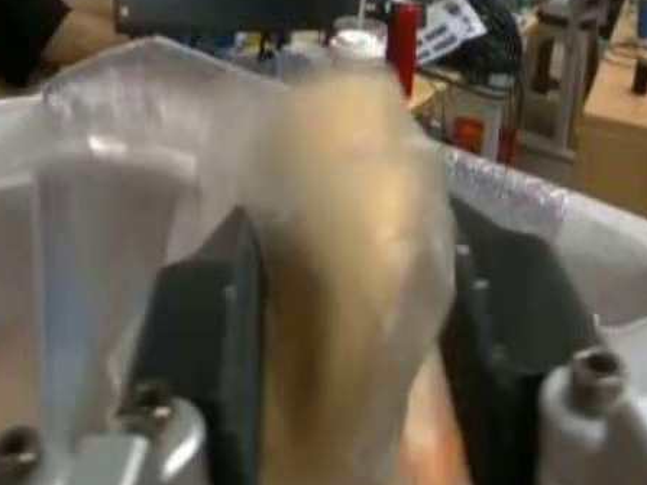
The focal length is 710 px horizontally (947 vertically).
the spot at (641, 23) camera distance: 1.76 m
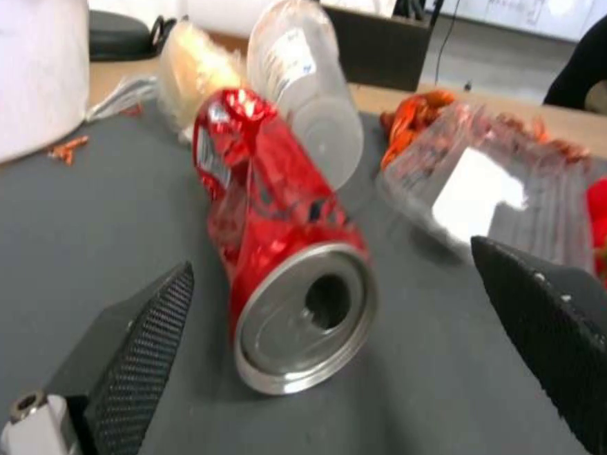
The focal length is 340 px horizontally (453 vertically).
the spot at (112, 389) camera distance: 0.07 m
